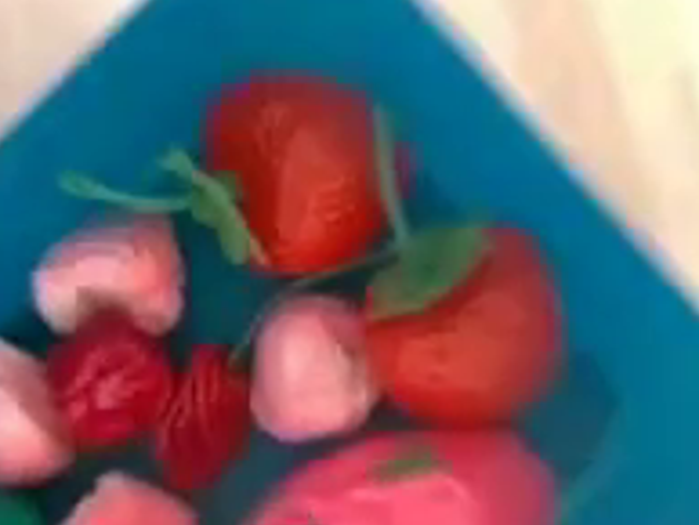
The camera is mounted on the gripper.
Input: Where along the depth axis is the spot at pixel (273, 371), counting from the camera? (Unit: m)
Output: 0.214 m
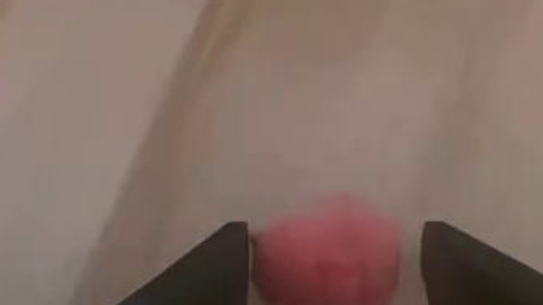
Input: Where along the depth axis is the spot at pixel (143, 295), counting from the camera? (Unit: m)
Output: 0.073 m
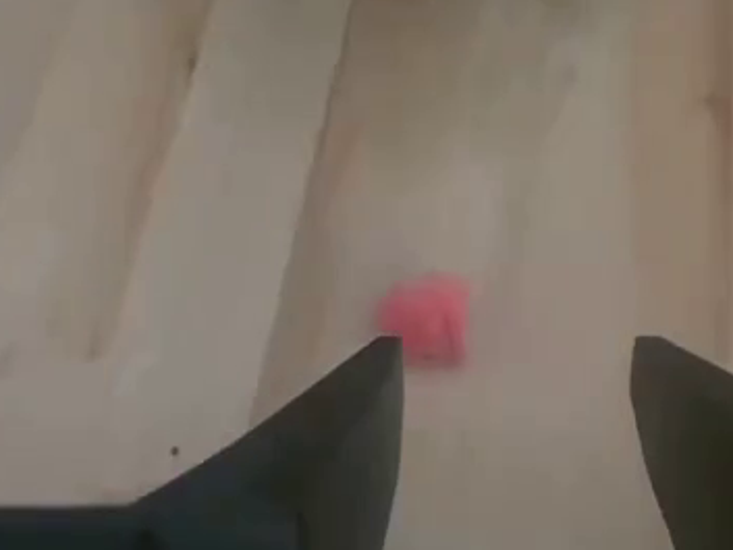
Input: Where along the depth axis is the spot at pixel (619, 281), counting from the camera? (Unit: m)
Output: 0.206 m
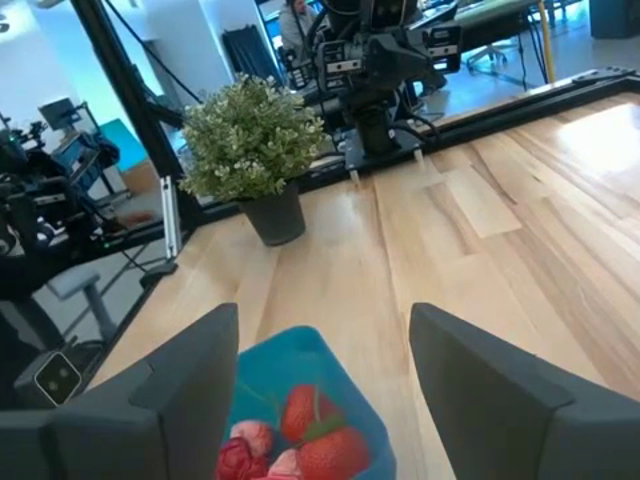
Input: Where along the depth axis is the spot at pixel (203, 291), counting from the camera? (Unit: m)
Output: 0.553 m
